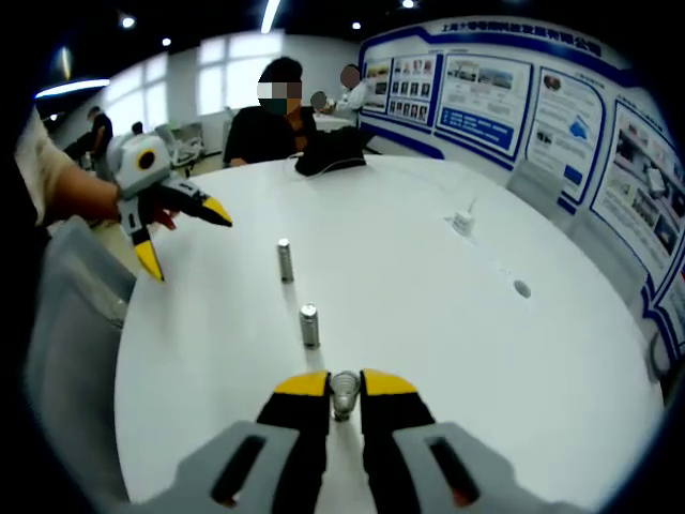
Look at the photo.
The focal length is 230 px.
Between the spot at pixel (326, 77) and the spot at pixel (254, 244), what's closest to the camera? It's the spot at pixel (254, 244).
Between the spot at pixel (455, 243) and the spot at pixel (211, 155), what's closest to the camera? It's the spot at pixel (455, 243).
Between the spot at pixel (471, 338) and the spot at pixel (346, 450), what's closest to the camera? It's the spot at pixel (346, 450).
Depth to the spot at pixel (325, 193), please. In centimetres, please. Depth: 47.4 centimetres.
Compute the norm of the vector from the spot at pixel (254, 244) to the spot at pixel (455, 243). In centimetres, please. Straight line: 33.8 centimetres.
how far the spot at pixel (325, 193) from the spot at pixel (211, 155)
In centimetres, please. About 455.7 centimetres, straight-line.
